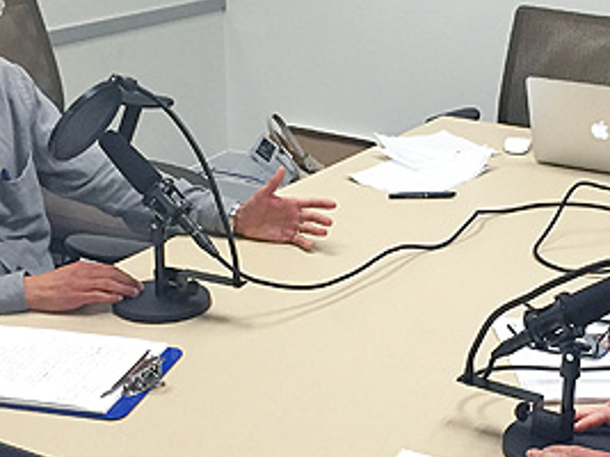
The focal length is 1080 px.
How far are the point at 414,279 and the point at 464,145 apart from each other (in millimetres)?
870

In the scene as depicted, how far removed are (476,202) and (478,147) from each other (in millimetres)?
396

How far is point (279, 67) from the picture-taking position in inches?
171

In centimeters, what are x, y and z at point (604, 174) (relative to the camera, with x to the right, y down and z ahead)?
(68, -12, 243)

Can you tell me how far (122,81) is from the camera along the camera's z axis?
65.0 inches

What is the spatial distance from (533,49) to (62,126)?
1.72 metres

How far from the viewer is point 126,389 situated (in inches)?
58.1

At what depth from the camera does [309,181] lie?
243cm

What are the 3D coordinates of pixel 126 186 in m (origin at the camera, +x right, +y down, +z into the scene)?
(-0.37, -0.09, 2.31)

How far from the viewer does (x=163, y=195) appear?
5.65 ft

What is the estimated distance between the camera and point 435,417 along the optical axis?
4.58 ft

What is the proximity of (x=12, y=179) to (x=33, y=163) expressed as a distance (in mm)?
80

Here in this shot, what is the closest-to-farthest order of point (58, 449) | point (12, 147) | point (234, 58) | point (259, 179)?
point (58, 449) → point (12, 147) → point (259, 179) → point (234, 58)

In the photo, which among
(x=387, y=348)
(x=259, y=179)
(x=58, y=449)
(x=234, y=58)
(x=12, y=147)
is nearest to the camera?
(x=58, y=449)

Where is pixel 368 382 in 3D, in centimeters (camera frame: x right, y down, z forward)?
(9, 21, 150)

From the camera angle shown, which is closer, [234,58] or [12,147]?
[12,147]

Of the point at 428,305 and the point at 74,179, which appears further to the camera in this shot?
the point at 74,179

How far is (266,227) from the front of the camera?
2.07 m

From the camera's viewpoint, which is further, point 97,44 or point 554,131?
point 97,44

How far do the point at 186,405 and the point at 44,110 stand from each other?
101 cm

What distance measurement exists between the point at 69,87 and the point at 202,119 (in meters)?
0.76

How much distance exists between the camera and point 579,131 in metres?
2.38

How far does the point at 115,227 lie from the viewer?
8.06 ft
